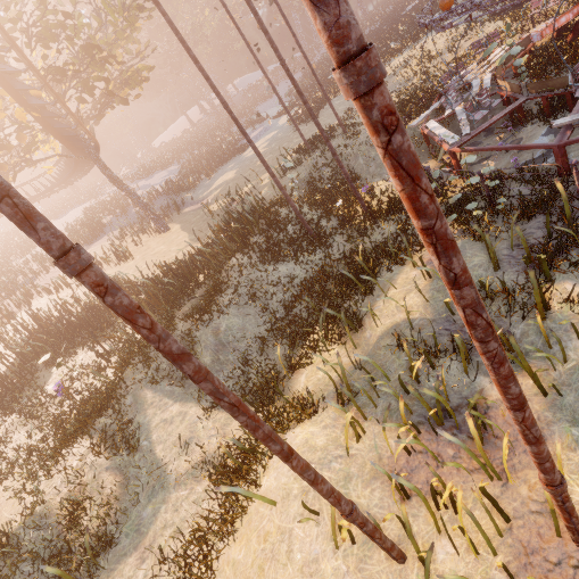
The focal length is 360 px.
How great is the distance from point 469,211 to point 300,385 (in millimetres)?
6709

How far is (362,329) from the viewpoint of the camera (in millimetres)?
9230

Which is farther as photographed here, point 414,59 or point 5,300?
point 5,300

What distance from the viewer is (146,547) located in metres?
7.78

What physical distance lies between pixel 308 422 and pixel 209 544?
9.14 ft

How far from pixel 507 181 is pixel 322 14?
10564 millimetres

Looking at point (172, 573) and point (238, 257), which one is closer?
point (172, 573)

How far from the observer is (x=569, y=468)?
499cm

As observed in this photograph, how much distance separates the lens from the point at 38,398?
13.7 meters

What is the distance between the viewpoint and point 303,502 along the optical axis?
18.5ft

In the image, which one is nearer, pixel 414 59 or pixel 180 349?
pixel 180 349

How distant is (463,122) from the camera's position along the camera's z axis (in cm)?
1178

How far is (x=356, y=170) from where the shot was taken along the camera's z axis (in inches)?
648

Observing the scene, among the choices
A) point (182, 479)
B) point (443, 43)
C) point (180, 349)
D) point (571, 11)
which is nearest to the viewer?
point (180, 349)

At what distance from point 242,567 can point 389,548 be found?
9.37 ft

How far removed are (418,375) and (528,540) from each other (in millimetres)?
2954

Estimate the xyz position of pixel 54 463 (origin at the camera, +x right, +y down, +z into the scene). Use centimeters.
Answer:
(-622, 456, 977)

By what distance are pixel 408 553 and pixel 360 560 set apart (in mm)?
682

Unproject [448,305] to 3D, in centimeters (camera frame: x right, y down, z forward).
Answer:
(328, 31, 761)

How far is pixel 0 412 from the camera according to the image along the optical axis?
45.0 ft

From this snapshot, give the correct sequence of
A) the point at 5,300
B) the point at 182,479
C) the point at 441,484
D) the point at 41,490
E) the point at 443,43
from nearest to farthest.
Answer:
the point at 441,484 → the point at 182,479 → the point at 41,490 → the point at 443,43 → the point at 5,300

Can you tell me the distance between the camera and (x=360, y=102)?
5.28 feet

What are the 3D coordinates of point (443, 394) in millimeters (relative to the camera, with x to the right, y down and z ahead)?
(2733, 1846, 6658)
